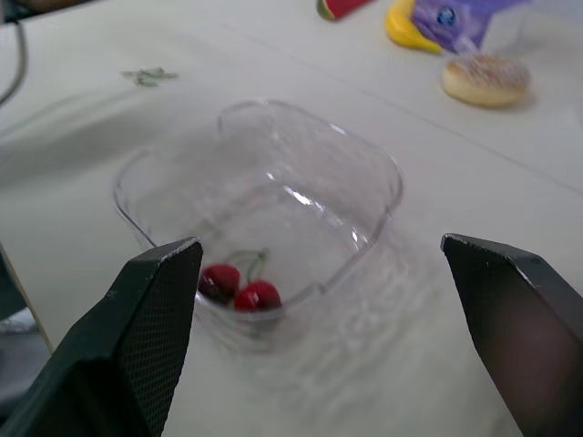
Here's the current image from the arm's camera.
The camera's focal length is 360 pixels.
[INFO] the point at 531,269 depth (from camera) (cm): 7.0
[INFO] more distant: the point at 221,269 or the point at 391,93: point at 391,93
[INFO] the point at 188,274 depth (from camera) (cm): 9.0
[INFO] the point at 516,273 depth (cm): 7.0
[INFO] distance the point at 221,269 to the point at 391,93 (cm): 30.2
